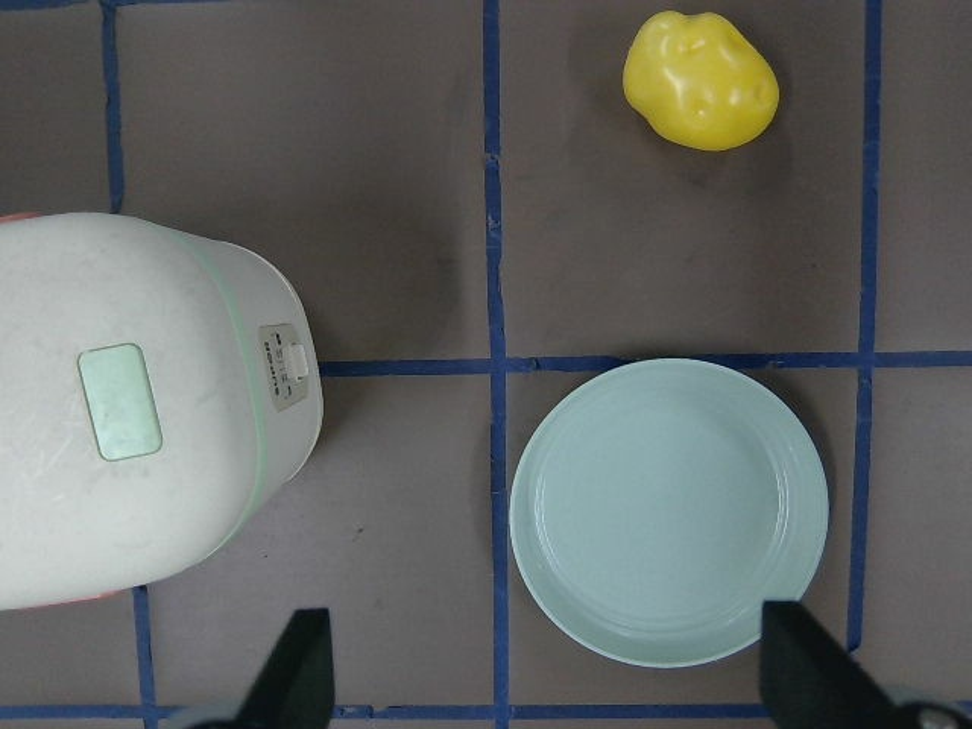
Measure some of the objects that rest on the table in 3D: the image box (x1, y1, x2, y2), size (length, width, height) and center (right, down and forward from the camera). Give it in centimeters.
- yellow plastic vegetable: [623, 11, 779, 150]; [9.0, 6.6, 4.9]; [12.4, -16.5, 42.0] cm

